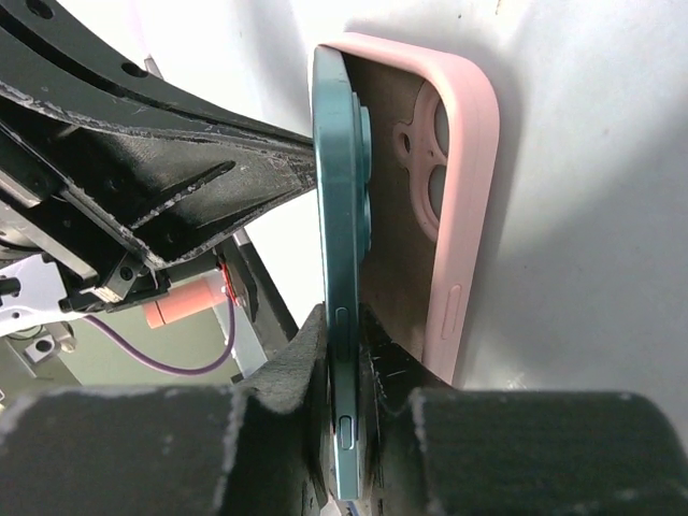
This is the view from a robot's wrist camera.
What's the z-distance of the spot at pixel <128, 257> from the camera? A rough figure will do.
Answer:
~173 millimetres
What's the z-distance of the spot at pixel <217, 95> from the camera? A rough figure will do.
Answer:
~298 millimetres
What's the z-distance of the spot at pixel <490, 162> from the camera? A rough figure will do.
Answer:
~88 millimetres
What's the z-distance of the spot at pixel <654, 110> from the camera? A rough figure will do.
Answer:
~61 millimetres
